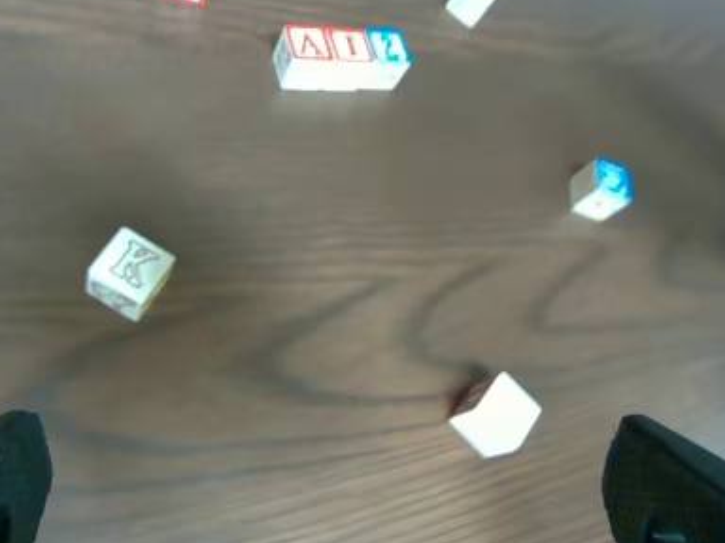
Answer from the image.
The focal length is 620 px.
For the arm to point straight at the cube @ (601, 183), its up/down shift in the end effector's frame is 9 cm down.
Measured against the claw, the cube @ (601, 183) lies right.
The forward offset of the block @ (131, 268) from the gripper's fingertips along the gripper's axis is 18 cm.
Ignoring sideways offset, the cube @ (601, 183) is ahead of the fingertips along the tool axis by 34 cm.
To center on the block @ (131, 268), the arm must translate left.
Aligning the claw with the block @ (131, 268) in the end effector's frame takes 9 cm to the left and 7 cm down.
